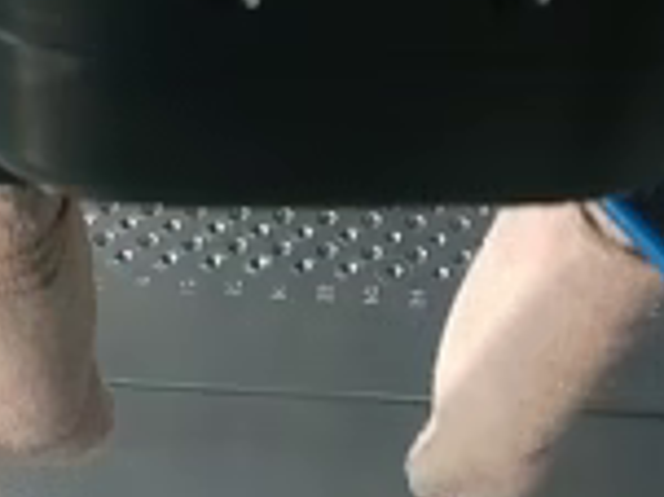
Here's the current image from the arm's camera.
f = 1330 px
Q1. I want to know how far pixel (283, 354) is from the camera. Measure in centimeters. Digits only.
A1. 55.6

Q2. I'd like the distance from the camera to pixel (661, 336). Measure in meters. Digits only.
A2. 0.579

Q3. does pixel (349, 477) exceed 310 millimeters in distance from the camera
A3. Yes

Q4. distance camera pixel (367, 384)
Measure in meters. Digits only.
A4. 0.549

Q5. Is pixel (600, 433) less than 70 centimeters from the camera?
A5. Yes

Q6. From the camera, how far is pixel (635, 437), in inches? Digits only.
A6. 21.4

